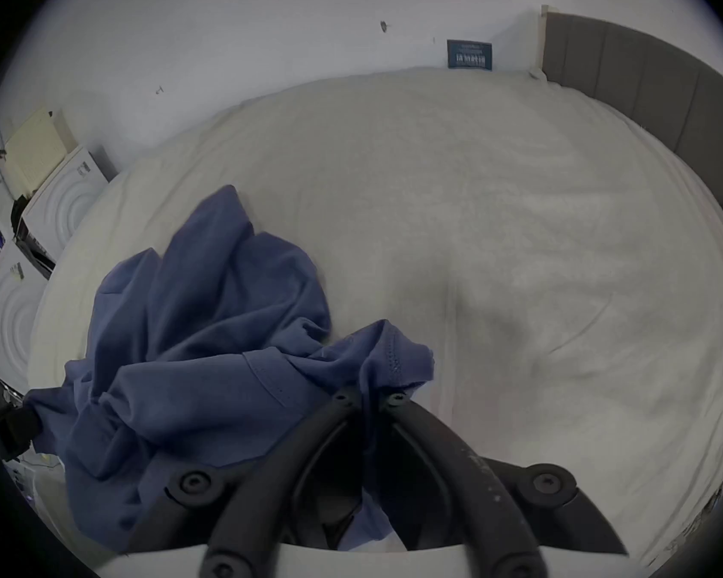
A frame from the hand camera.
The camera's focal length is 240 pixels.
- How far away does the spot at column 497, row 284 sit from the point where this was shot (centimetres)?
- 14.5 cm.
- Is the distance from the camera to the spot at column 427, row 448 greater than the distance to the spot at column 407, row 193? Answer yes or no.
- No.
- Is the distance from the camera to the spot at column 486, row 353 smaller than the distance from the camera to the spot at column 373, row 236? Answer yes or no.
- Yes.
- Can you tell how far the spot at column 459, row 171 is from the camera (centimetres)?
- 20.3 cm.
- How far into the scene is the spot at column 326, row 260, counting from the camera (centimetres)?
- 17.9 cm.
